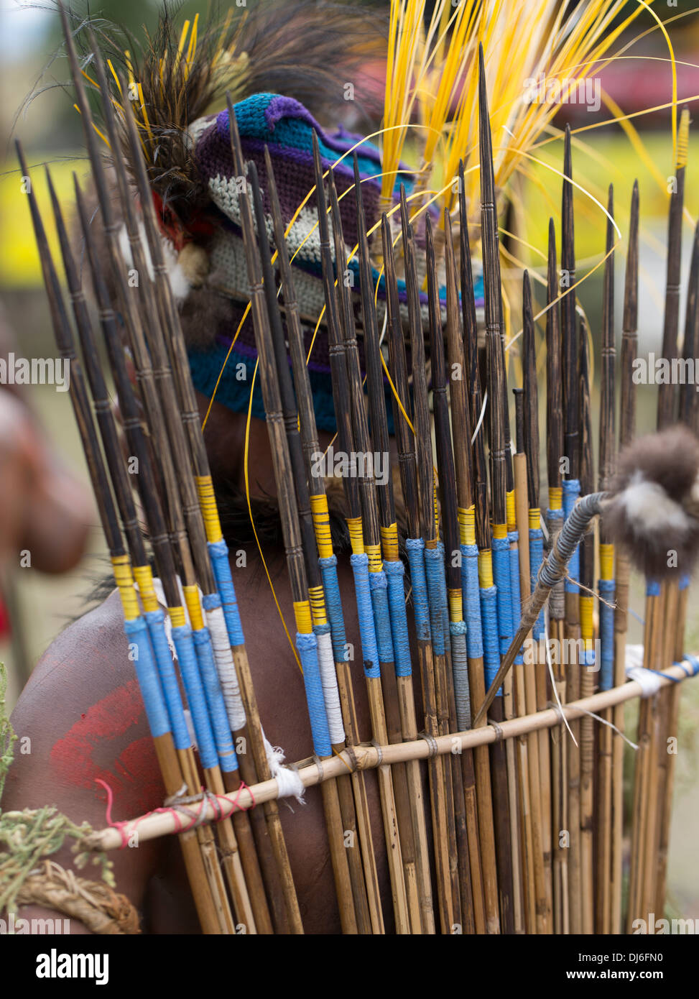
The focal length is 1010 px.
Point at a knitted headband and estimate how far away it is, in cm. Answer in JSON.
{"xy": [301, 244], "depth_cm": 66.4}
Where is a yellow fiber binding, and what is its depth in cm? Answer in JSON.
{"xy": [322, 525], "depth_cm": 64.2}
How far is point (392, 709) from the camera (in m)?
0.687
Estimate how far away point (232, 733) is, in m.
0.634
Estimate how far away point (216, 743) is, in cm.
62.6
